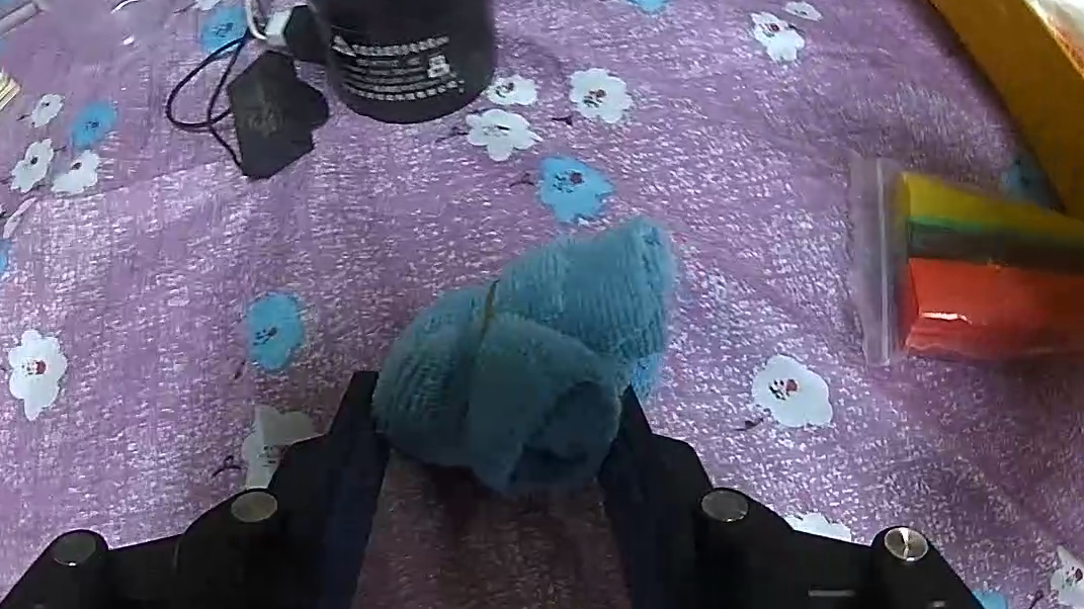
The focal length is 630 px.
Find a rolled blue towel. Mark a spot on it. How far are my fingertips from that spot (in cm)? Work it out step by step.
Where the fingertips would meet: pixel (484, 388), depth ~ 13.1 cm
Rolled blue towel: pixel (534, 348), depth ~ 9.9 cm
Forward = object depth - fingertip depth = 9.9 - 13.1 = -3.2 cm
Right of the fingertips ~ 0.8 cm
Down from the fingertips ~ -1.5 cm
Distance = sqrt(forward**2 + right**2 + down**2) = sqrt((-3.2)**2 + 0.8**2 + (-1.5)**2) = 3.6 cm
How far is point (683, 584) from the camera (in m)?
0.068
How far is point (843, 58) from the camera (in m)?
0.197
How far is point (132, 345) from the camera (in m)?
0.149
